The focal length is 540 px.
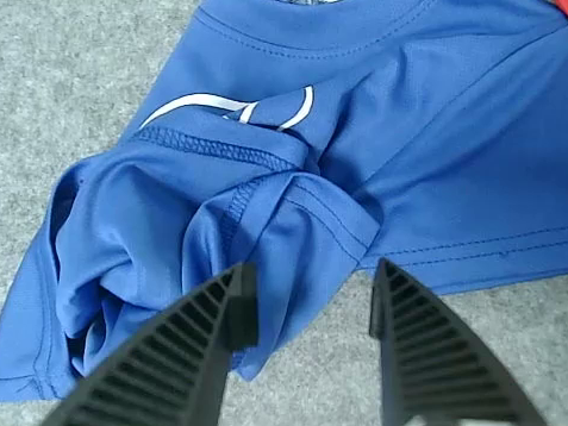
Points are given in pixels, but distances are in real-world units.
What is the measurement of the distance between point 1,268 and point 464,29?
26.2 cm

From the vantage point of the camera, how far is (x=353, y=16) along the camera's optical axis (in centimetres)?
23.8

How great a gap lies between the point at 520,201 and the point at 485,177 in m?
0.017

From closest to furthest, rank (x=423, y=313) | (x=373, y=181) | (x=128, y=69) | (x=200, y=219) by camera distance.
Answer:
1. (x=423, y=313)
2. (x=200, y=219)
3. (x=373, y=181)
4. (x=128, y=69)

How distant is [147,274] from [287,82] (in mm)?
113

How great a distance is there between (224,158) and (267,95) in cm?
5.4

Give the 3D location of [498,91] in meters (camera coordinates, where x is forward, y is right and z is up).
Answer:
(0.221, 0.089, 0.051)

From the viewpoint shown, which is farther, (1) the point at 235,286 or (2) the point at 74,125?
(2) the point at 74,125

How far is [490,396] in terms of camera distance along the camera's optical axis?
3.38 inches

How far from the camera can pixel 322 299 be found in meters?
0.238

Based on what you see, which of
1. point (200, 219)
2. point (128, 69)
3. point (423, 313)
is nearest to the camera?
point (423, 313)

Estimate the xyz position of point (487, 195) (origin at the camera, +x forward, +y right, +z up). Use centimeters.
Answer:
(22.6, 8.6, 0.7)

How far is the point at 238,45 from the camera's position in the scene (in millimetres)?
249

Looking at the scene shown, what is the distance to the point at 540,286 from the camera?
226 mm

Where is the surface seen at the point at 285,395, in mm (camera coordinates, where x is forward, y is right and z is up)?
(249, 1, -83)

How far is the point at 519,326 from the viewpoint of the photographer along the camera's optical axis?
0.227 metres

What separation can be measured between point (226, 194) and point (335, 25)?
0.307ft

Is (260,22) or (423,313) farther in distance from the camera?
(260,22)

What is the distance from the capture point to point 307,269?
0.232m

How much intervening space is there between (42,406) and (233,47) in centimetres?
20.6

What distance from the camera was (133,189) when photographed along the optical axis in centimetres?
20.7

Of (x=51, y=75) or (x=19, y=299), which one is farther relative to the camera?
(x=51, y=75)

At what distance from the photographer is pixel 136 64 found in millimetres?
281
